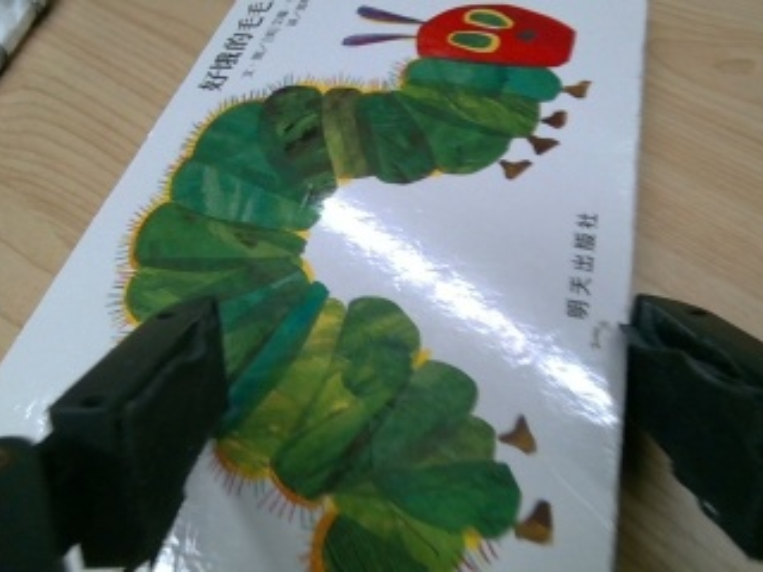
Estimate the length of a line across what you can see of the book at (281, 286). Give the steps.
Actual size ≈ 12.5 cm
Endpoints: (51, 286), (628, 286)
Size in the image = 628 − 51 = 577 px
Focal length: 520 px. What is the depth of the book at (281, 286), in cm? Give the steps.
Distance = focal length × actual size / size in the image = 520 × 12.5 / 577 = 11.3 cm
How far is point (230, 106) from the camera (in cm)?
15.3
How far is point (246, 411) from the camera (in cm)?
9.3
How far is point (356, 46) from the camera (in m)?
0.160
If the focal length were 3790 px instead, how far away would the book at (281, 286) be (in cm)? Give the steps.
Distance = focal length × actual size / size in the image = 3790 × 12.5 / 577 = 82.1 cm
